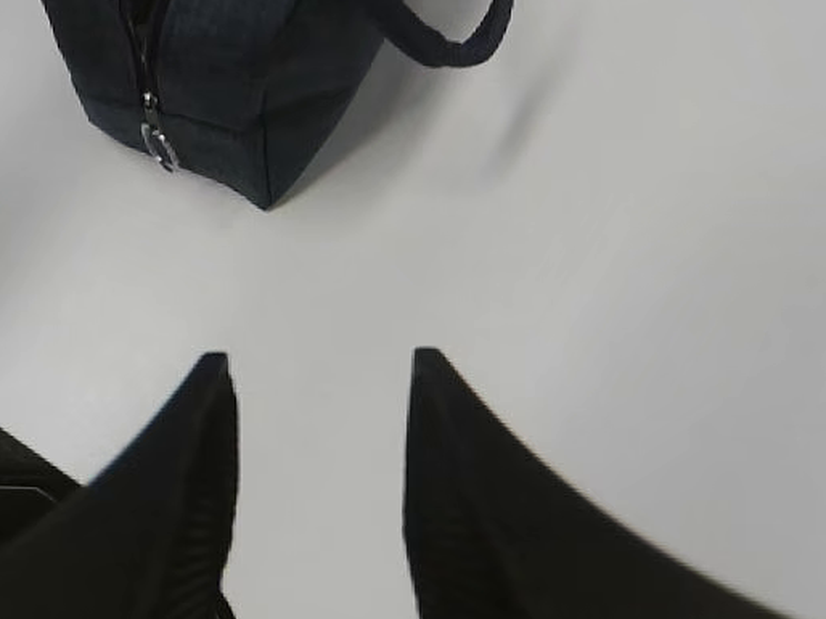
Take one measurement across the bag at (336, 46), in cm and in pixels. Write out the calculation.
True span ≈ 19.9 cm
Edges: (58, 46), (497, 46)
Span in pixels = 497 - 58 = 439 px
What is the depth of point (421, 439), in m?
0.101
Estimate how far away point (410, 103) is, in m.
0.484
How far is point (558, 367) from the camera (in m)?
0.433
